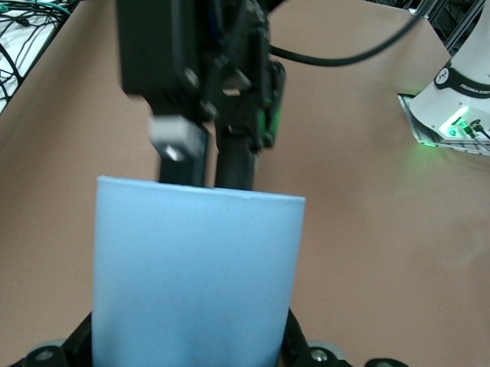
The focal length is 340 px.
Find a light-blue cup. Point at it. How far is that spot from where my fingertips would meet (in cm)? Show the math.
Where the fingertips would meet: pixel (193, 314), depth ≈ 16.4 cm
Light-blue cup: pixel (195, 262), depth ≈ 10.7 cm
Forward = object depth − fingertip depth = 10.7 − 16.4 = -5.7 cm
Right of the fingertips ≈ 0.4 cm
Down from the fingertips ≈ -3.8 cm
Total distance = √(forward² + right² + down²) = √((-5.7)² + 0.4² + (-3.8)²) = 6.9 cm
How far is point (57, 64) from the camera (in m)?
0.782
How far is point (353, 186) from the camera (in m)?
0.694
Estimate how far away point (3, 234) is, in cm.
51.9
